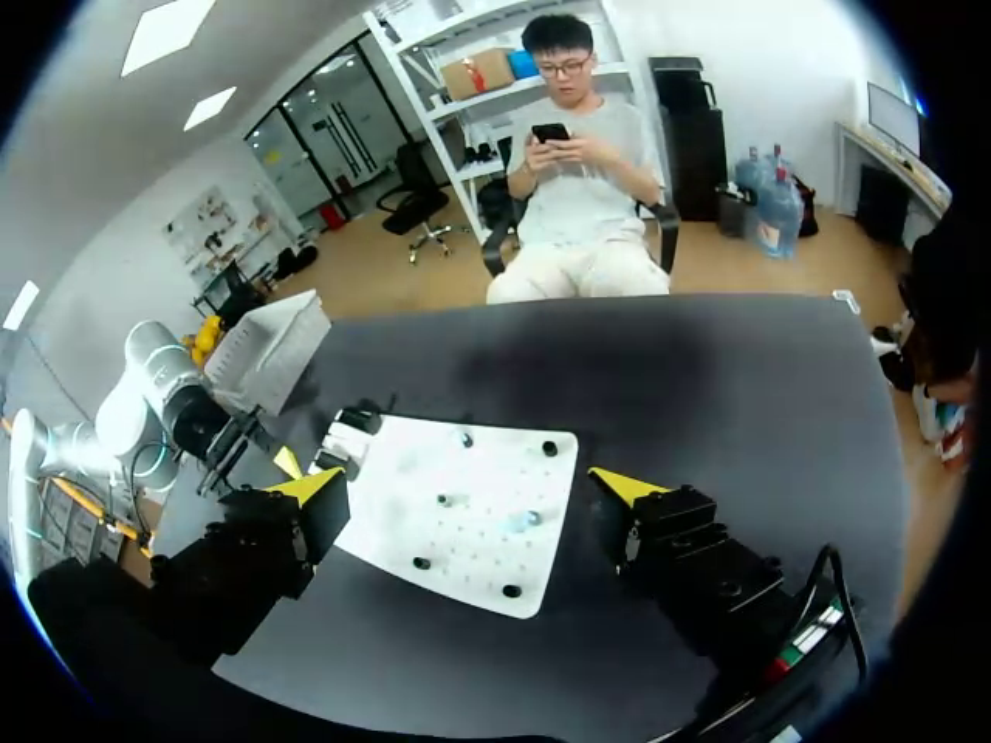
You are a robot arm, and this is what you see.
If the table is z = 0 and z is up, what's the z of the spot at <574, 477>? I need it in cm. Approximately 0.0 cm
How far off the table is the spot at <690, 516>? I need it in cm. Approximately 17.7 cm
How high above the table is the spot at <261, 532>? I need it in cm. Approximately 21.3 cm
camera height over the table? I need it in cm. Approximately 25.9 cm
